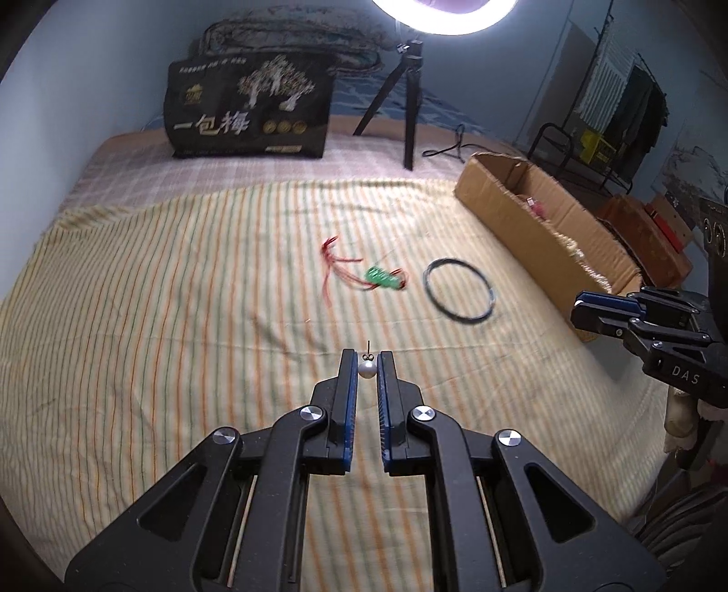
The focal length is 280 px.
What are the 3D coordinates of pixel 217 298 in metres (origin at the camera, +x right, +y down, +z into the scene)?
(-0.110, 0.008, 0.190)

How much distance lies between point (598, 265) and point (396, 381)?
407mm

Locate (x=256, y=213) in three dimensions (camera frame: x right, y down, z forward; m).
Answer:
(-0.105, -0.072, 0.254)

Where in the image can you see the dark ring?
[458, 290]

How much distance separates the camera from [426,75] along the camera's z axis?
1.372m

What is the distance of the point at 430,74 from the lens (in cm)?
136.5

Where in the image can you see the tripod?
(412,102)

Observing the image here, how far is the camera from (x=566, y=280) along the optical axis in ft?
0.763

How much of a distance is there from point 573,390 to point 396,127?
53.9 centimetres

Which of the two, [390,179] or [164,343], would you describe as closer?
[164,343]

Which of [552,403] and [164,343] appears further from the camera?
[552,403]

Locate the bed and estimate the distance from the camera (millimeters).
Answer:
(159, 296), 178 millimeters

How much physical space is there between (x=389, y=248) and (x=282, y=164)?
0.623 feet

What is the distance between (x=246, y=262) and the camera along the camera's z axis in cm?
21.9

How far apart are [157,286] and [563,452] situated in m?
0.360

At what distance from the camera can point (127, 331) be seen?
0.500ft

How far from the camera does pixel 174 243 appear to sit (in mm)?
212

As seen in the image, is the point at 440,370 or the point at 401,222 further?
the point at 401,222

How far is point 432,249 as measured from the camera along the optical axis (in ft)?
0.895

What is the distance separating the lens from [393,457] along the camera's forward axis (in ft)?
0.217
